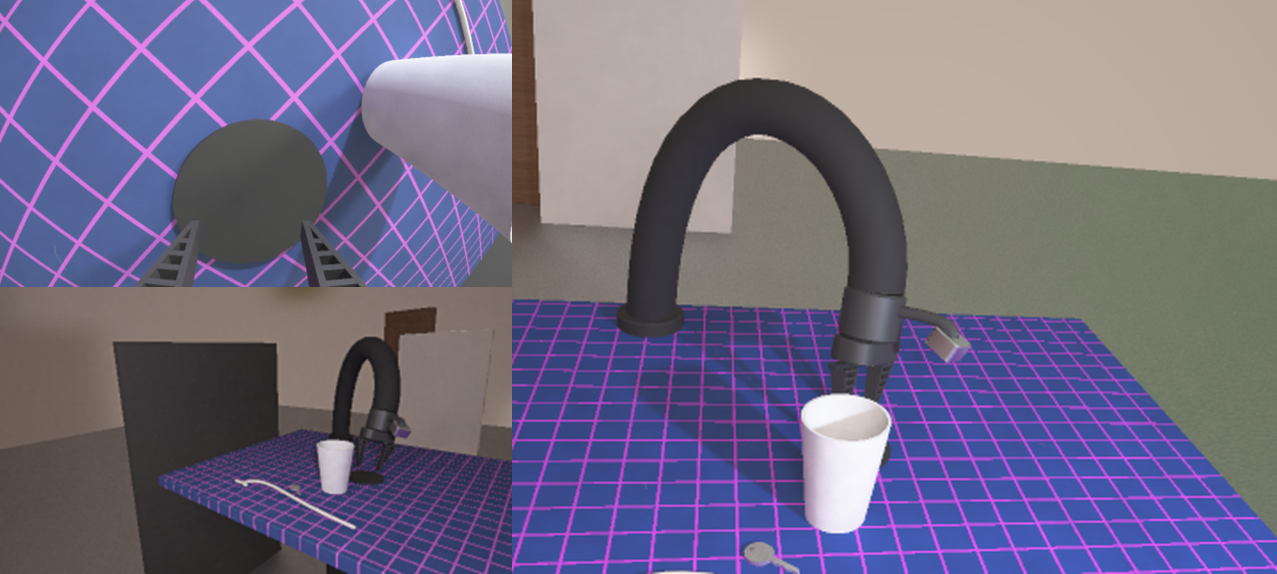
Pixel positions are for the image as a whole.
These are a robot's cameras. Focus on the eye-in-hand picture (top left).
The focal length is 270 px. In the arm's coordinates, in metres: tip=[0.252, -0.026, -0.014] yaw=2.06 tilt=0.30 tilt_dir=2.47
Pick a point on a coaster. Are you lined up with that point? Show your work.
Coaster: pixel (250, 190)
Spot straight below the gripper: (240, 208)
Error right in the picture ≈ 0.006 m
Error up in the picture ≈ 0.011 m
Picture right, in the arm's axes = (cos(yaw), sin(yaw)) = (cos(2.06), sin(2.06)) = (-0.470, 0.883)
Picture up, in the arm's axes = (-sin(yaw), cos(yaw)) = (-0.883, -0.470)
Move = error right × picture right + error up × picture up = 0.006 × (-0.470, 0.883) + 0.011 × (-0.883, -0.470) = (-0.013, 0.000) m
Target = tip + move = (0.252, -0.026) + (-0.013, 0.000) = (0.239, -0.026) m
Distance to move = √((-0.013)² + 0.000²) = 0.013 m
Lined up (within 0.02 m)? 0.013 < 0.02, so yes
